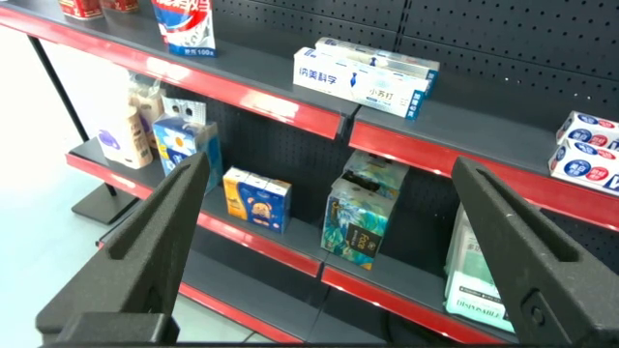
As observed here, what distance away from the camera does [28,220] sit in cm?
135.3

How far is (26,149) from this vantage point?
166.7cm

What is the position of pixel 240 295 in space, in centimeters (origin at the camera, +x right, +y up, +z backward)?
(-22.8, -38.5, -105.4)

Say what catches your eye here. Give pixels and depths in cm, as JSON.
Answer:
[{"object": "teal box", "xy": [363, 213], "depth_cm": 65.1}]

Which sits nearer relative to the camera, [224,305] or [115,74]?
[115,74]

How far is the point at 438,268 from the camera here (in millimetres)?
787

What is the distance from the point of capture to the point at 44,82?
1.920 m

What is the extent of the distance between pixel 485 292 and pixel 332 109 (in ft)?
1.734

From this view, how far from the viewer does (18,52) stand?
181.4 centimetres

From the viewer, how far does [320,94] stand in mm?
540

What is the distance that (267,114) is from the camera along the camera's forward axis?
1.770 ft

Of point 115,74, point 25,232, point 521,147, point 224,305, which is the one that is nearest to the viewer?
point 521,147

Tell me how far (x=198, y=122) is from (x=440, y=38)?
1.899ft

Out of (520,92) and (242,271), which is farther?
(242,271)

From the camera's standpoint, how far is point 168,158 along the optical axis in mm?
831

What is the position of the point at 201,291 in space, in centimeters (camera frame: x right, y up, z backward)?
(-35.6, -37.1, -104.9)

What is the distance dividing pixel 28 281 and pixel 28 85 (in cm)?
129.5

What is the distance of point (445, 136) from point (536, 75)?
306 millimetres
